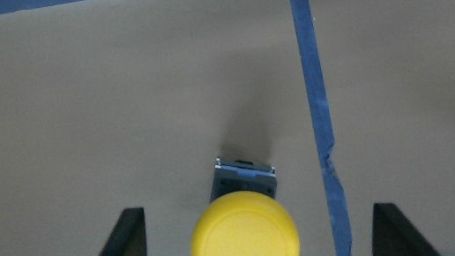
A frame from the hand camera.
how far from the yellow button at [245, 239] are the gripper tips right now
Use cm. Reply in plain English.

The yellow button at [245, 239] sits 1.1 centimeters from the gripper's fingertips.

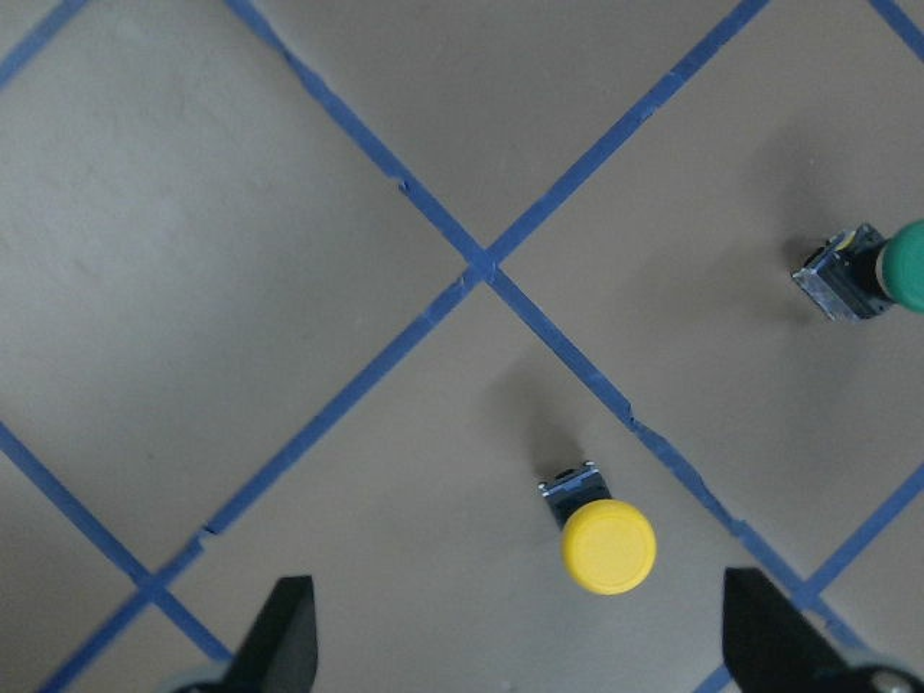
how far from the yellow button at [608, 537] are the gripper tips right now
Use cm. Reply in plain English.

The yellow button at [608, 537] sits 13.0 centimeters from the gripper's fingertips.

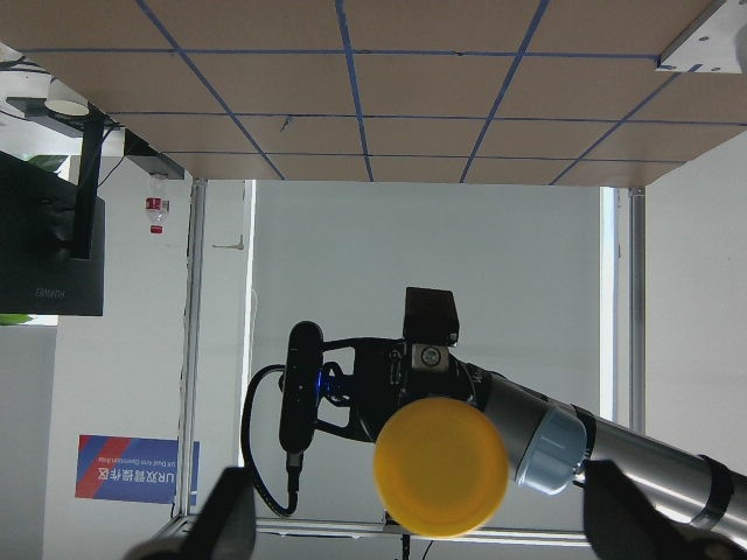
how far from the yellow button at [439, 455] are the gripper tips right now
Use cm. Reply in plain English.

The yellow button at [439, 455] sits 1.3 centimeters from the gripper's fingertips.

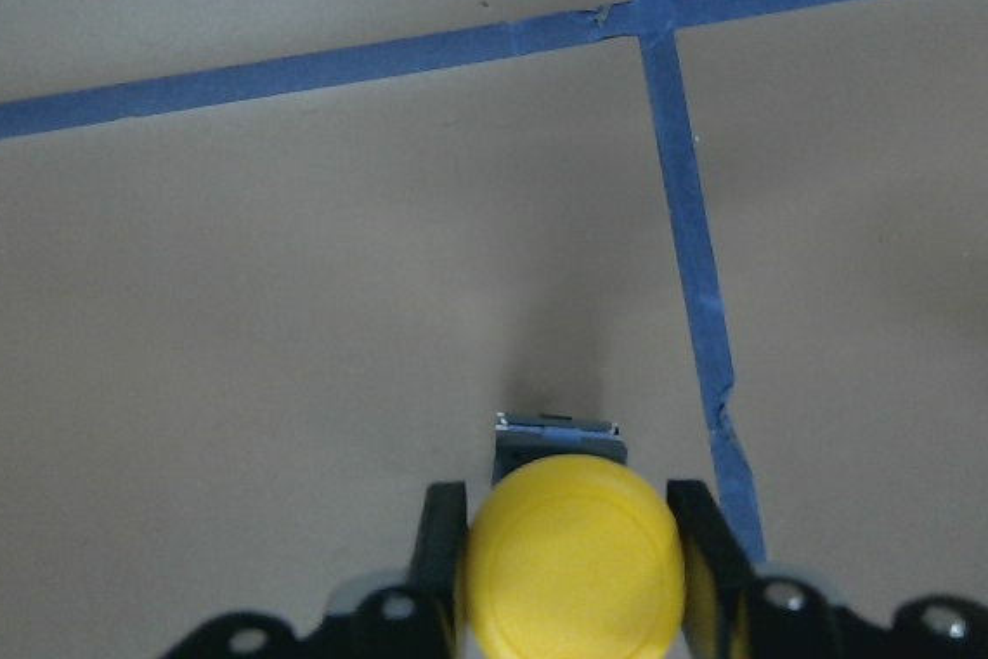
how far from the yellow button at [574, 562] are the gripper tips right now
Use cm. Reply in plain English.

The yellow button at [574, 562] sits 1.5 centimeters from the gripper's fingertips.

